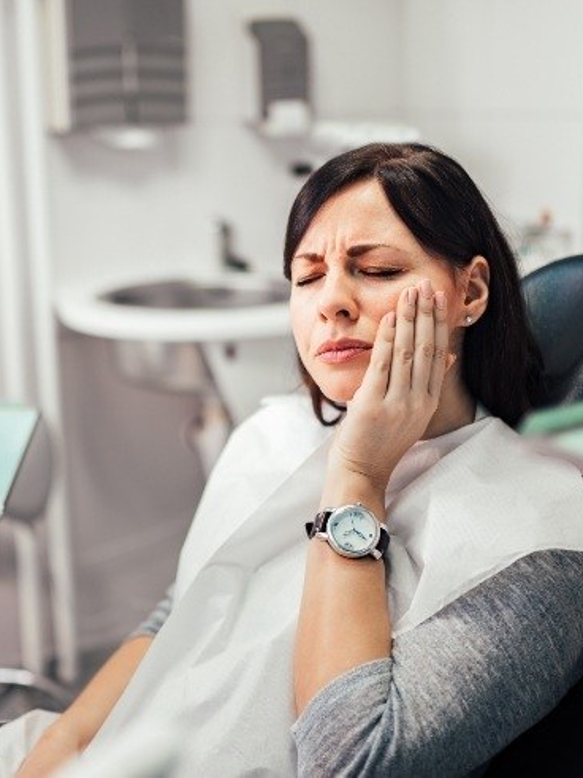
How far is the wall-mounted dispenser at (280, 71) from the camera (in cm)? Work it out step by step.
Edge pixels: (256, 18), (265, 126)
Actual size ≈ 26.3 cm
Size in the image = √((265 − 256)² + (126 − 18)²) = 108 px
Focal length ≈ 1070 px
Distance = focal length × actual size / size in the image = 1070 × 26.3 / 108 = 260.6 cm
